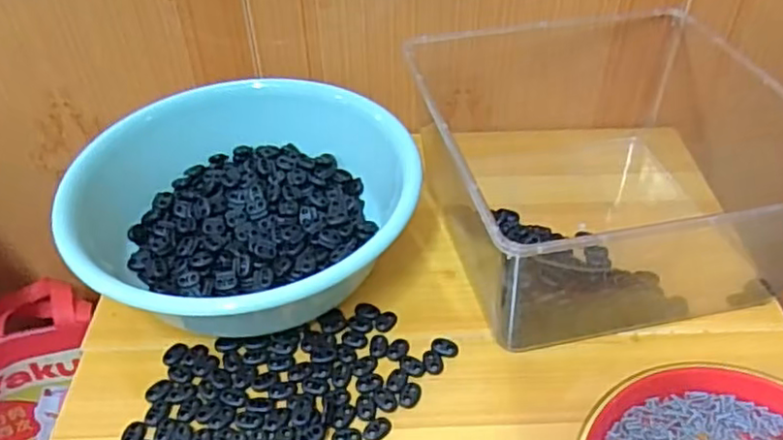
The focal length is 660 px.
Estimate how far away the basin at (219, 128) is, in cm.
56.9
